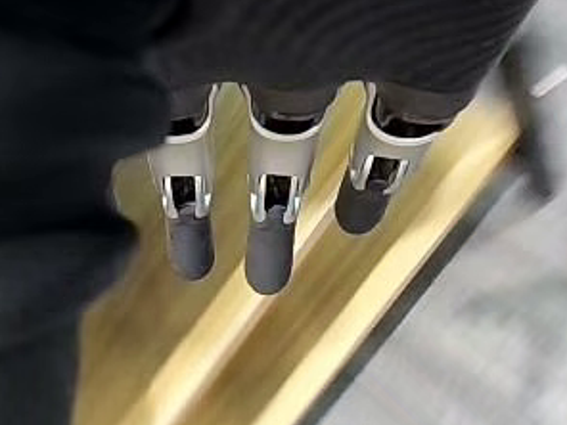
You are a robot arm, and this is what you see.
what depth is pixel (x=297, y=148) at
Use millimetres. 132 millimetres.
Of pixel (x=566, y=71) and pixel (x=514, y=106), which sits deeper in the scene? Pixel (x=566, y=71).
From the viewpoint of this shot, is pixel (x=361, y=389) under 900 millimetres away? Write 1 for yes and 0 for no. 1
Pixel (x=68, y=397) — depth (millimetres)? 60 millimetres.
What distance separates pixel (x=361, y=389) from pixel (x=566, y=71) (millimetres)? 375 millimetres.
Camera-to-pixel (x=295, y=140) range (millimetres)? 129 millimetres.
